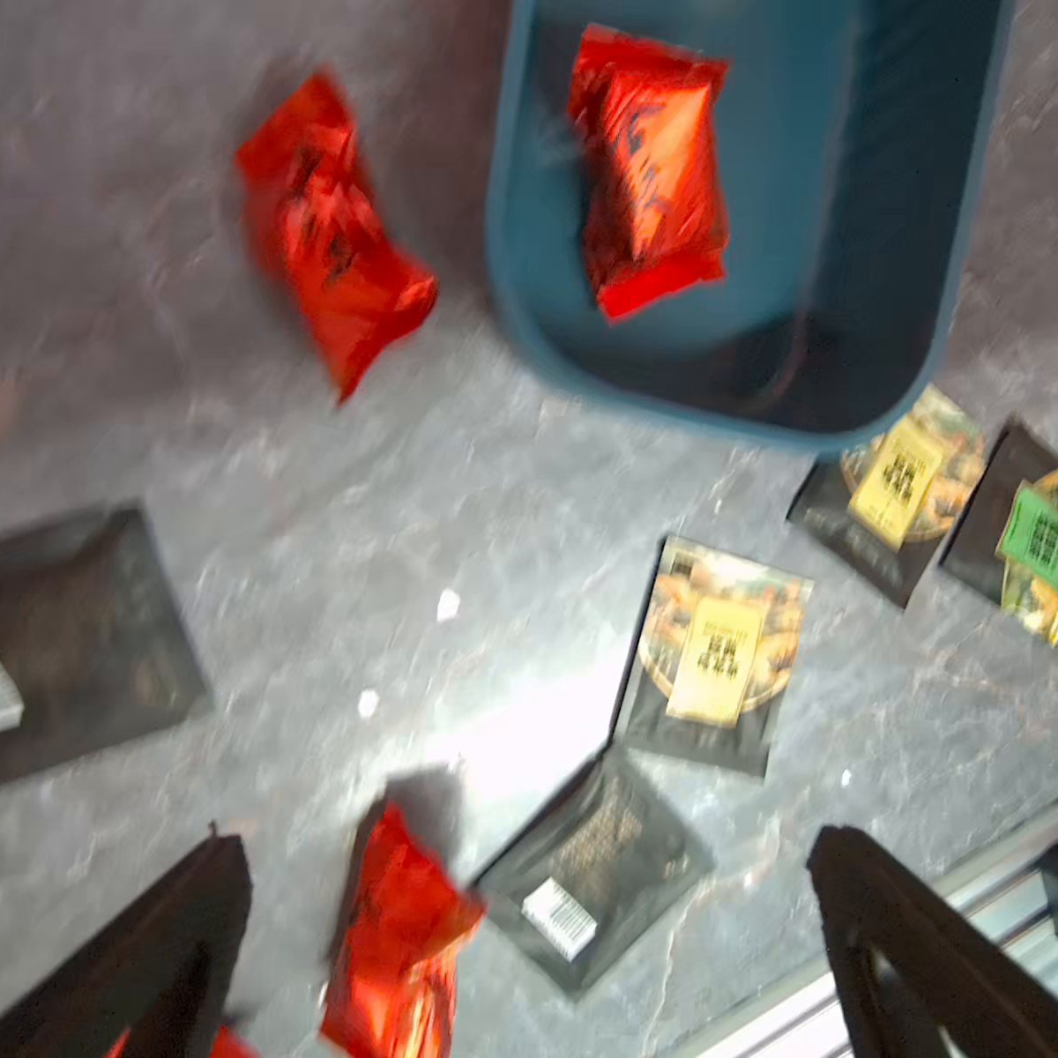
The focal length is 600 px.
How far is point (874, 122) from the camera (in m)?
0.244
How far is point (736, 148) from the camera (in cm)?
24.8
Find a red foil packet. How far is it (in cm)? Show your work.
Pixel: (365, 295)
Endpoints: (269, 117), (385, 345)
Size in pixels = √((385 - 269)² + (345 - 117)²) = 256 px
True size ≈ 8.4 cm
Depth = focal length × true size / size in pixels = 600 × 8.4 / 256 = 19.7 cm
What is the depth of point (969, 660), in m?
0.307
